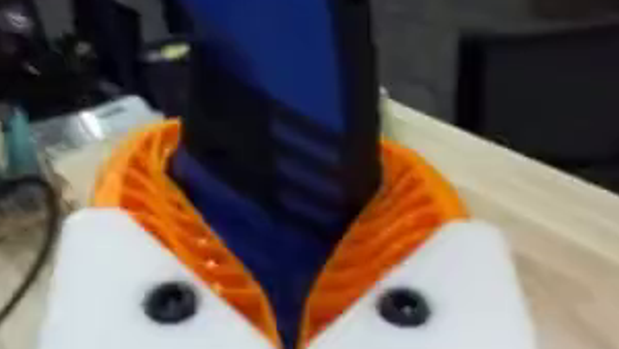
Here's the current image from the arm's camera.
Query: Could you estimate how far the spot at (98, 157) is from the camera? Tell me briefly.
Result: Maybe 102 centimeters.
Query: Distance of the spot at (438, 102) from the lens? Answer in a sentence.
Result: The spot at (438, 102) sits about 266 centimeters away.
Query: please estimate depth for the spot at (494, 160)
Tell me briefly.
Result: Roughly 89 centimeters.
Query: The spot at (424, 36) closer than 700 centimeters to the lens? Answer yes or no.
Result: yes
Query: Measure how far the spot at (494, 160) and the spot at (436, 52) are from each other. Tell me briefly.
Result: Approximately 219 centimeters.
